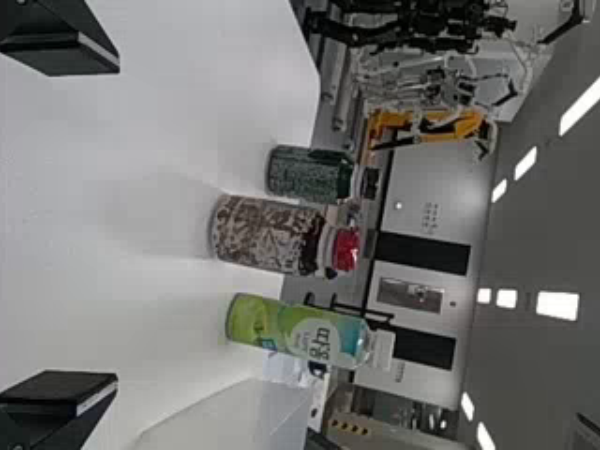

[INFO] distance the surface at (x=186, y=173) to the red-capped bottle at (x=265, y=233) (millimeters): 83
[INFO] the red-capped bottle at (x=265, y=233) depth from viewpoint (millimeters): 358
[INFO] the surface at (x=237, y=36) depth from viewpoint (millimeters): 376
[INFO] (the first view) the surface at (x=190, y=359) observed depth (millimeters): 390
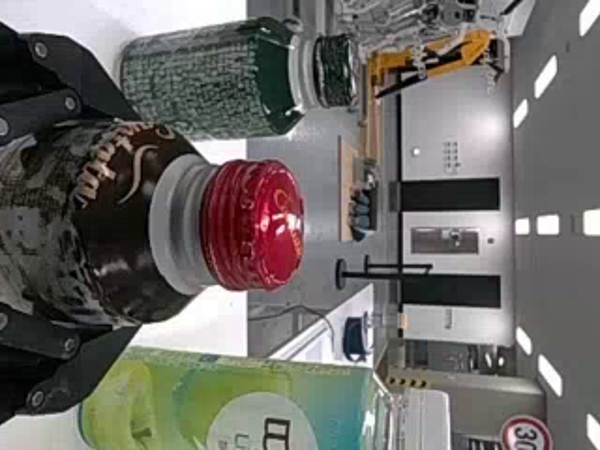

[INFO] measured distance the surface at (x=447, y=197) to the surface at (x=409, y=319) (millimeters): 3020
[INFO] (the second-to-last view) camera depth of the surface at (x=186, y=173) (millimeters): 332
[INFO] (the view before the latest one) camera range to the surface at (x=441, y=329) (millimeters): 9182
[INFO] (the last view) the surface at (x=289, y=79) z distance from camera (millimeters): 215
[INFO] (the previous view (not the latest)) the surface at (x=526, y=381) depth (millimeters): 5206
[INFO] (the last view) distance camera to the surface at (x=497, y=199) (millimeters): 8542
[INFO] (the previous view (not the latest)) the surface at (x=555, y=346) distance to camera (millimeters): 4465
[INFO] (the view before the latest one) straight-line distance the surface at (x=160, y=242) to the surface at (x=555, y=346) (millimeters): 5306
